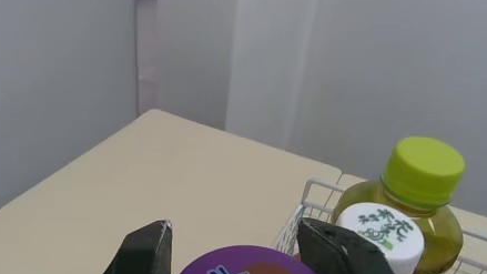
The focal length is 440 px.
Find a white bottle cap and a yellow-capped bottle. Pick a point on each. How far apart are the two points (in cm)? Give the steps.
White bottle cap: at (382, 224), depth: about 15.8 cm
Yellow-capped bottle: at (424, 169), depth: about 19.1 cm
Gap in the image plane: about 4.0 cm
Depth gap = 19.1 - 15.8 = 3.3 cm
Distance = sqrt(gap in the image plane^2 + depth gap^2) = sqrt(4.0^2 + 3.3^2) = 5.2 cm
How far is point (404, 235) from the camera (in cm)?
15.5
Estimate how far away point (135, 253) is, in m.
0.08
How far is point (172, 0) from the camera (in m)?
0.87
